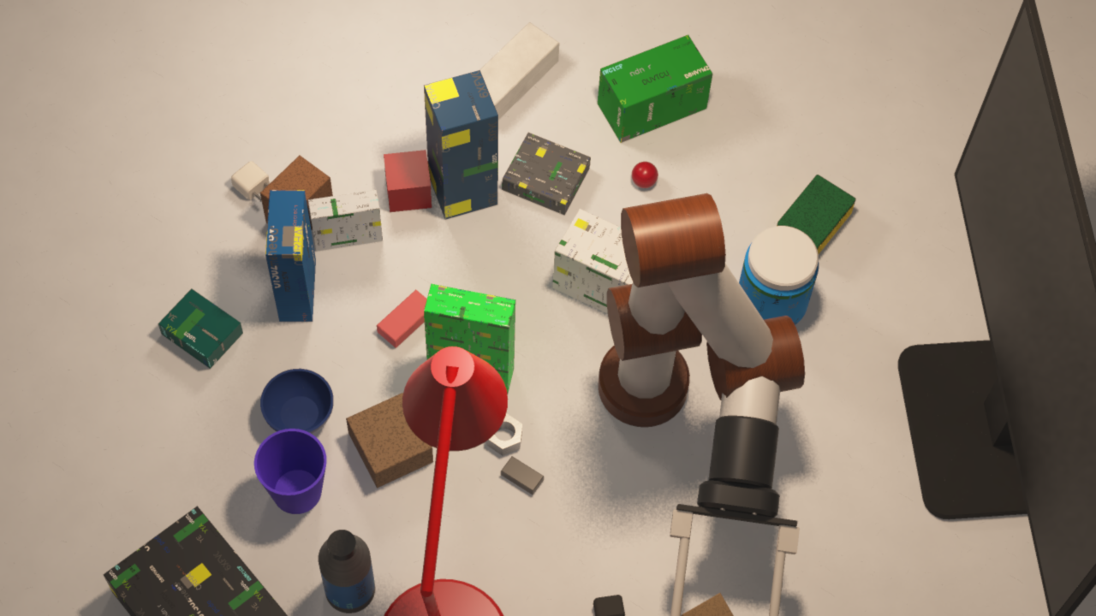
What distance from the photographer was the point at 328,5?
8.221ft

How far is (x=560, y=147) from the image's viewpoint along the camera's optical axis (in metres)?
2.380

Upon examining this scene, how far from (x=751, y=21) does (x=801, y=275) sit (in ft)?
1.494

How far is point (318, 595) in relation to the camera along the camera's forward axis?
2.129m

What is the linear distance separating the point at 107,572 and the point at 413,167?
609 mm

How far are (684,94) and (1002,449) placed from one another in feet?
1.899

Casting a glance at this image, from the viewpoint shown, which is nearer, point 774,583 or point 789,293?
point 774,583

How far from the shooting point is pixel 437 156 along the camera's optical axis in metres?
2.266

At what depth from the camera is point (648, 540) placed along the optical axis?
2.170m

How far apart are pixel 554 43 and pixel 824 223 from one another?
1.358ft

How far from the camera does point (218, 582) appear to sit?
6.797 ft

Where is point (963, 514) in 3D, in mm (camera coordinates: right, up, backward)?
(470, -234, -2184)

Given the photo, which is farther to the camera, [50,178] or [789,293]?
[50,178]

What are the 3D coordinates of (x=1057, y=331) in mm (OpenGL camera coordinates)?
(512, -24, -1938)

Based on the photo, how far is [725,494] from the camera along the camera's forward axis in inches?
80.17

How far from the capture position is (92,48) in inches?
97.03
